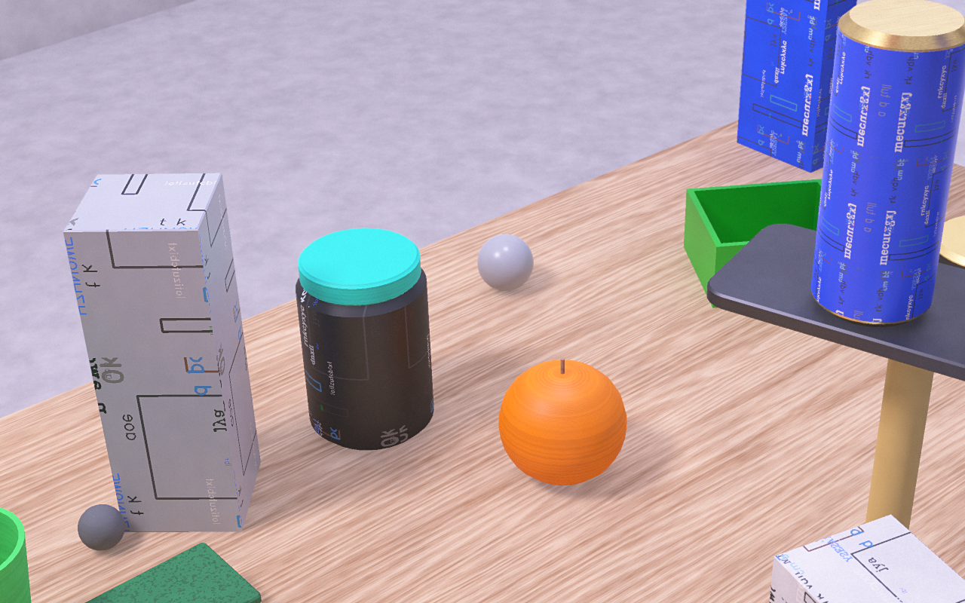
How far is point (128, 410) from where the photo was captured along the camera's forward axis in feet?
2.672

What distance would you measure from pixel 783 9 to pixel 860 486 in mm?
490

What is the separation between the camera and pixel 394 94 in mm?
3299

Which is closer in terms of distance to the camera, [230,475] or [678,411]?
[230,475]

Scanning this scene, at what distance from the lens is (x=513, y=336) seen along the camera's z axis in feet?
3.404

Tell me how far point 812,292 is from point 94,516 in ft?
1.434

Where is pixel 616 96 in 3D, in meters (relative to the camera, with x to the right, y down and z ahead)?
(0.303, -0.465, 3.254)

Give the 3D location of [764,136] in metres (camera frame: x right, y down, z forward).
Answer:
(0.251, -0.147, 1.279)

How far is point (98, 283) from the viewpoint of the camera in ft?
2.533

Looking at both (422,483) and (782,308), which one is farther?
(422,483)

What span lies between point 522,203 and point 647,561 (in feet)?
6.609

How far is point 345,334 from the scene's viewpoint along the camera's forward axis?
87.3 cm

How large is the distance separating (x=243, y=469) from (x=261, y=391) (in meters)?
0.130

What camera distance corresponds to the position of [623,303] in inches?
42.25

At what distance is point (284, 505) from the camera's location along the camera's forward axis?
0.879m

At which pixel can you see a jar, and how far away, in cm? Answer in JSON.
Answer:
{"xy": [365, 338], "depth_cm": 87.4}

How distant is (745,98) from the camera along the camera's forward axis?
1282 millimetres

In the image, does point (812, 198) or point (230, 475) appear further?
point (812, 198)
